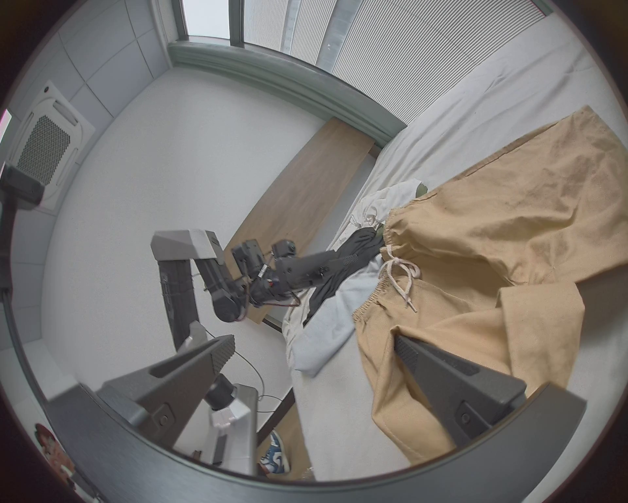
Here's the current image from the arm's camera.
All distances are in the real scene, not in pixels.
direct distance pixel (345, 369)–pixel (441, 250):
25.8 centimeters.
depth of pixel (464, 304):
15.1 centimeters.
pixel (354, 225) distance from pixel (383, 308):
36.2 centimeters.
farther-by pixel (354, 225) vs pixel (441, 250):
40.4 centimeters.
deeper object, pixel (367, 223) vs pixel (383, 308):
Pixel (367, 223).
